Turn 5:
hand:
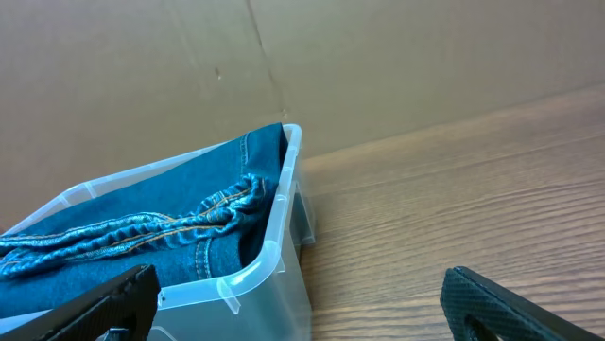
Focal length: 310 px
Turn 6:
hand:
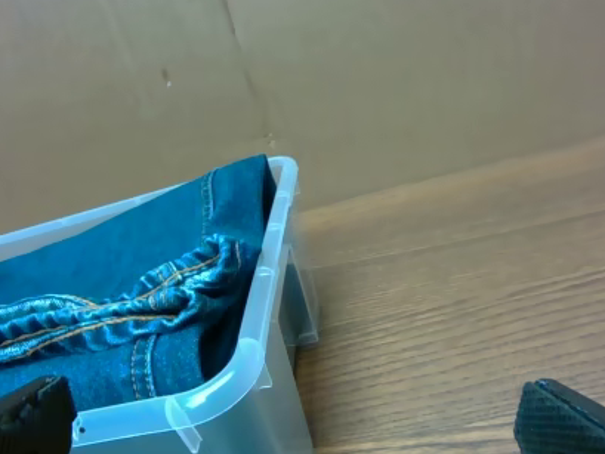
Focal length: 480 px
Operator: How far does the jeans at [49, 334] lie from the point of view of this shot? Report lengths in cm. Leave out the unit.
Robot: 24.5
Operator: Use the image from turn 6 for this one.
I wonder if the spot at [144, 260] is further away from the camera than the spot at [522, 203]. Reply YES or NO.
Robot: NO.
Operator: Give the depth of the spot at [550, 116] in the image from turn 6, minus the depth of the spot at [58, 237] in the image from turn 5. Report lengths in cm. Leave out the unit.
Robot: 30.6
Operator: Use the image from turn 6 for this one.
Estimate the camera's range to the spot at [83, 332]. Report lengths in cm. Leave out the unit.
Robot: 23.8
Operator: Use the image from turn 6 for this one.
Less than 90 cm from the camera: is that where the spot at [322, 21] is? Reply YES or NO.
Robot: YES.
